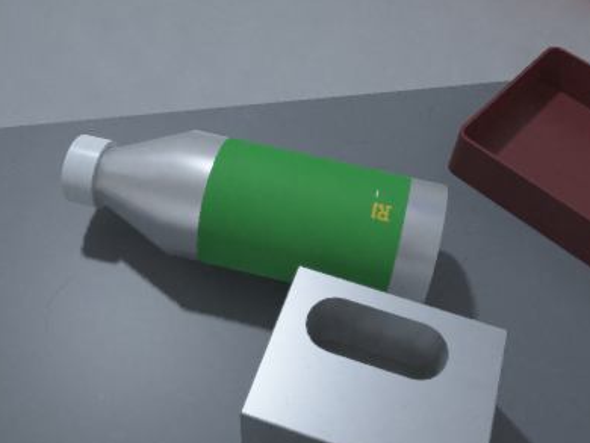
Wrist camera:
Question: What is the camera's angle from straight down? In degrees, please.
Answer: about 36°

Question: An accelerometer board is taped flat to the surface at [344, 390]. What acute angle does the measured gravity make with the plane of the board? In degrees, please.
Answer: about 90°

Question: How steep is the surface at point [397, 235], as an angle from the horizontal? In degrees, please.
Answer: about 31°

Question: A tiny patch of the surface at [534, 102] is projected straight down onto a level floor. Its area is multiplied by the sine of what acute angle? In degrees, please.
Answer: about 90°

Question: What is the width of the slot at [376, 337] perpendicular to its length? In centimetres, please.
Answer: about 2.2 centimeters

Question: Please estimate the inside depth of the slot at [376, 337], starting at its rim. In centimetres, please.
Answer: about 3.4 centimeters

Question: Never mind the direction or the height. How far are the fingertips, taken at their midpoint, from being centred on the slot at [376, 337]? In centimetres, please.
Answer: about 8.5 centimeters

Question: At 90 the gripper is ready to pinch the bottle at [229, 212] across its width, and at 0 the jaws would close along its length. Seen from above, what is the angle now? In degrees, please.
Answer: about 12°

